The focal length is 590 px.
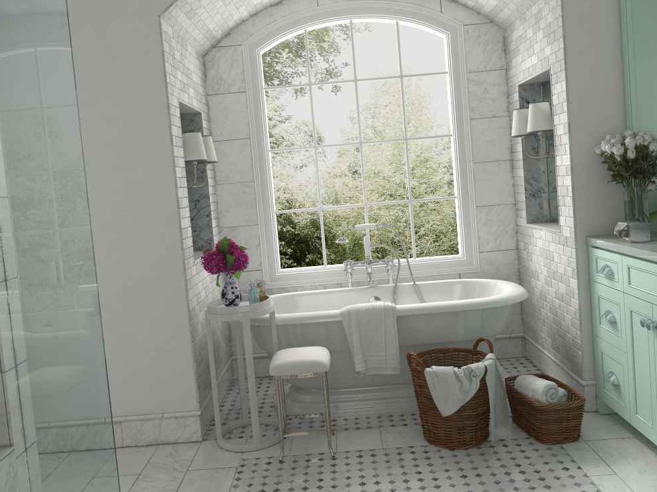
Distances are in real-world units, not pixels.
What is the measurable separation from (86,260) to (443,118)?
27.0 feet

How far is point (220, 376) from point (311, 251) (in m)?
5.65

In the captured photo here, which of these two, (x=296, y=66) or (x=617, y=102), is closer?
(x=617, y=102)

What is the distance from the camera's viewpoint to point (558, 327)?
4257 millimetres

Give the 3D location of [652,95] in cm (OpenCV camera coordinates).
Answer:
(199, -93, 362)

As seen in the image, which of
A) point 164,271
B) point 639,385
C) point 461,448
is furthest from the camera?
point 164,271

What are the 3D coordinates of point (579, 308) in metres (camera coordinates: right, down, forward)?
(1.61, 0.40, 3.83)

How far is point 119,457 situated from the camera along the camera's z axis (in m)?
3.82

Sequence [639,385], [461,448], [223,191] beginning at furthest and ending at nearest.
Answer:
[223,191], [461,448], [639,385]

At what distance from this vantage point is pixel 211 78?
16.0 feet

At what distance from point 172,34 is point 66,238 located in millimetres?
2098

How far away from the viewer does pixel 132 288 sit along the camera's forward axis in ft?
12.6

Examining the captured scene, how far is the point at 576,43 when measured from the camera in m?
3.65

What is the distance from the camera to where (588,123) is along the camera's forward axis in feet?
12.2

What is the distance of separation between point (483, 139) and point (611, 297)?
1866mm

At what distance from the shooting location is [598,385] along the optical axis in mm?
3848

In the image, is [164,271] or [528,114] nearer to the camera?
[164,271]

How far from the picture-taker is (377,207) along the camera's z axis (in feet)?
33.0

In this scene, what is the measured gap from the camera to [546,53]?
3941mm

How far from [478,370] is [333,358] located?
1.09 meters

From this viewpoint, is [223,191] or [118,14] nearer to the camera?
[118,14]

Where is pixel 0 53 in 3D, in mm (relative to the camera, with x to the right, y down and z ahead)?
(-1098, -646, 1958)

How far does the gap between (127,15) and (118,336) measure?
205 centimetres
